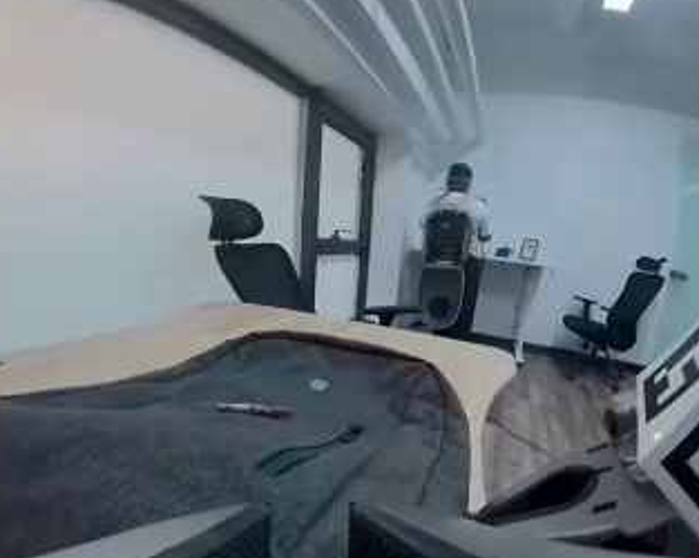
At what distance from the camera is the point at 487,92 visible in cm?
303.2

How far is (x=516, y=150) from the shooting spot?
298.5 cm

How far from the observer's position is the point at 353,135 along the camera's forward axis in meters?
2.24

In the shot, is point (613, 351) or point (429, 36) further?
point (613, 351)

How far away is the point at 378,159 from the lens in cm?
260.0

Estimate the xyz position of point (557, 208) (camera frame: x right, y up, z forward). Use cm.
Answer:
(186.0, 67.4, 288.8)

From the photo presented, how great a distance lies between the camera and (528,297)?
2974 mm

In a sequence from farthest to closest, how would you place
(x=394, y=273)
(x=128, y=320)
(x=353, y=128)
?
(x=394, y=273), (x=353, y=128), (x=128, y=320)

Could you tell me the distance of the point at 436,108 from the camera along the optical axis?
2.44m

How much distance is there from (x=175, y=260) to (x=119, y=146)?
41.8 centimetres

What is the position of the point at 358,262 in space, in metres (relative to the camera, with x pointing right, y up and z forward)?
(0.071, 0.132, 2.659)

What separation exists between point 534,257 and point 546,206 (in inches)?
18.55

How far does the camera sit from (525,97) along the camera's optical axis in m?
2.91

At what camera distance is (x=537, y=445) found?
1.42 meters

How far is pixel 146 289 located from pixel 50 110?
60.0 cm

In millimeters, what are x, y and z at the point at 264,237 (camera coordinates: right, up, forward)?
(-397, 203, 1579)

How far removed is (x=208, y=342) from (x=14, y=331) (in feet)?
1.87

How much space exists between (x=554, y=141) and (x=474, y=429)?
10.974 feet

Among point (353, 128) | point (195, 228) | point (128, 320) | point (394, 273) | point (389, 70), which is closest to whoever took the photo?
point (128, 320)

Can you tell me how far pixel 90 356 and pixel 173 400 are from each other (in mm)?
342

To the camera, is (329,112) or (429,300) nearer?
(329,112)

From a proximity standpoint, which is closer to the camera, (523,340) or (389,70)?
(389,70)

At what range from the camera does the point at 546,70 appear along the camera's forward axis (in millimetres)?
2805
